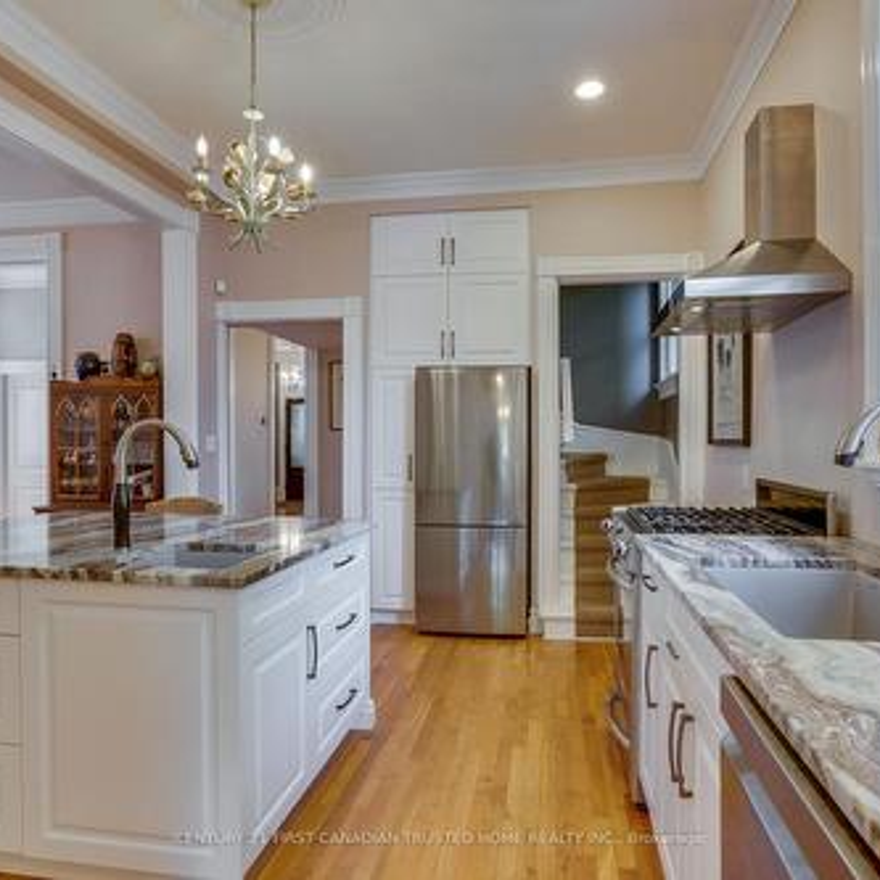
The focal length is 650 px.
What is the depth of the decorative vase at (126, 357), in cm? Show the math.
Endpoints: (125, 332), (124, 377)
Physical size ≈ 30.5 cm
Size in the image = sqrt((125 - 124)^2 + (377 - 332)^2) = 45 px
Distance = focal length * physical size / size in the image = 650 * 30.5 / 45 = 440.6 cm
